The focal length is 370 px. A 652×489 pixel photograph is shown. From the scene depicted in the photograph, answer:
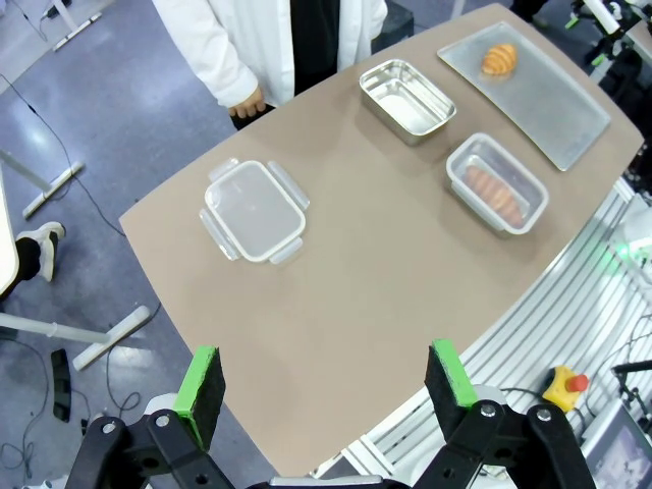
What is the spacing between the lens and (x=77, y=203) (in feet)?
5.445

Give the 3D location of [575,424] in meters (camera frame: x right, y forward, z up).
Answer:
(0.574, 0.645, -0.401)

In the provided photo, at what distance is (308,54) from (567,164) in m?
0.640

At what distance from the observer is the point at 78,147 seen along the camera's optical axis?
1.778m

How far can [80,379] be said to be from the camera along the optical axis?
1386 mm

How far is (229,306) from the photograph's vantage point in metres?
0.614

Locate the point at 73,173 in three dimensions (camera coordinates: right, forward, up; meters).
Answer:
(-1.418, 1.714, 0.429)

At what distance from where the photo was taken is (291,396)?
1.865ft

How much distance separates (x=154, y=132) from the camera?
1780 millimetres

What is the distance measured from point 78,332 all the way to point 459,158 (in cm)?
140.9

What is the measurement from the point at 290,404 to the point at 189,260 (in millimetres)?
310

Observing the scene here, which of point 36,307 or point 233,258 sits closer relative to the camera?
point 233,258

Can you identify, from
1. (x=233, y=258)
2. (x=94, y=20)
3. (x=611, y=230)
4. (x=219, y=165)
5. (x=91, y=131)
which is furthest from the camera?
(x=94, y=20)

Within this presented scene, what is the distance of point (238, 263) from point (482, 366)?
1.760 feet

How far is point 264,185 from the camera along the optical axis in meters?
0.674

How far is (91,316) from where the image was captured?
147.3cm

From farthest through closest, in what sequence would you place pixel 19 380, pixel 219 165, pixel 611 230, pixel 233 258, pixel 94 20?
pixel 94 20 → pixel 19 380 → pixel 611 230 → pixel 219 165 → pixel 233 258

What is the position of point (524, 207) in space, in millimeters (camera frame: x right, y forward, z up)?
(386, 646, 83)

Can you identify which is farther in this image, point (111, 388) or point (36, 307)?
point (36, 307)

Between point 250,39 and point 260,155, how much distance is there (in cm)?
25.9

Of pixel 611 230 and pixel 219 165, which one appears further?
pixel 611 230

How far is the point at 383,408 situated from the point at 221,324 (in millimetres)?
304

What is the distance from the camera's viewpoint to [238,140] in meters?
0.713
